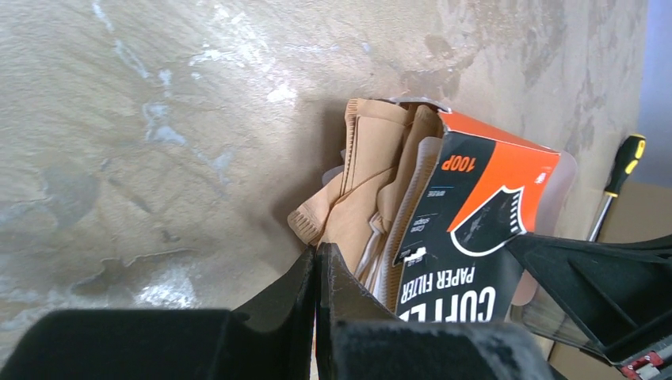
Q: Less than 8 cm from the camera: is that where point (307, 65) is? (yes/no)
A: no
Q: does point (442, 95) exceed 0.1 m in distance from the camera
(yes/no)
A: yes
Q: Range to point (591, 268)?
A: It's about 20.8 cm away.
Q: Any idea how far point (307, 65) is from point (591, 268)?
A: approx 20.7 cm
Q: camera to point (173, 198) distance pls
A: I'd estimate 12.6 cm.
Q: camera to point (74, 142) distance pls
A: About 10.3 cm from the camera.
